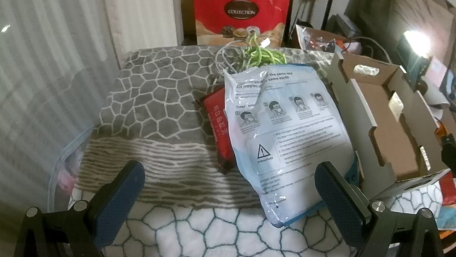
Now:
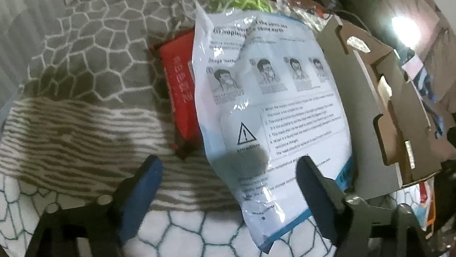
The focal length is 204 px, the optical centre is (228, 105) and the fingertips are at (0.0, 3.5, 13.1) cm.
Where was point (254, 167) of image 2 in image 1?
[270, 172]
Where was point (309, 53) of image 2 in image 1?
[311, 90]
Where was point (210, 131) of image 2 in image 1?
[240, 152]
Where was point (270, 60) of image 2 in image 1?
[278, 101]
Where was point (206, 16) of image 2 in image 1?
[231, 78]
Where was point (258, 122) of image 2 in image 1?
[271, 143]
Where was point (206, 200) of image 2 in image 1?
[240, 200]
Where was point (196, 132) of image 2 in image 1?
[231, 153]
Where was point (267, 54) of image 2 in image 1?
[276, 97]
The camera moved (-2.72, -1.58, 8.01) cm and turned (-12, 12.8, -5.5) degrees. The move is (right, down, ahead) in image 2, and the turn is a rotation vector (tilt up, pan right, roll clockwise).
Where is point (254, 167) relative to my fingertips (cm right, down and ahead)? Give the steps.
In image 1: (270, 172)
Lens distortion: small
Corrected for the turn = (270, 172) rotated by (12, -12.8, 5.5) degrees = (219, 128)
Shift in y = 128 - 167 = -39 px
Pixels from centre = 128 - 105 = 23 px
Depth = (focal length * move down - pixels from centre * move ahead) / shift = (204 * (-1.58) - 23 * 8.01) / (-39) = (-322.32 - 184.23) / (-39) = -506.55 / (-39) = 13.0 cm
Right of the camera: about 1.7 cm
Down from the camera: about 4.1 cm
Offset = (right, down, depth) - fingertips = (1.7, 4.1, 13.0) - (0.0, 3.5, 13.1) = (1.7, 0.6, -0.1) cm
Is that point where the fingertips would close? yes
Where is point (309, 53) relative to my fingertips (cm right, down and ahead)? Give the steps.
In image 1: (311, 90)
Lens distortion: small
Corrected for the turn = (311, 90) rotated by (12, -12.8, 5.5) degrees = (266, 54)
Shift in x = 266 - 309 = -43 px
Pixels from centre = 266 - 228 = 38 px
Depth = (focal length * move right - pixels from centre * move ahead) / shift = (204 * (-2.72) - 38 * 8.01) / (-43) = (-554.88 - 304.38) / (-43) = -859.26 / (-43) = 20.0 cm
Right of the camera: about 8.6 cm
Down from the camera: about -5.4 cm
Offset = (right, down, depth) - fingertips = (8.6, -5.4, 20.0) - (0.0, 3.5, 13.1) = (8.6, -8.9, 6.9) cm
Is that point where the fingertips would close? no
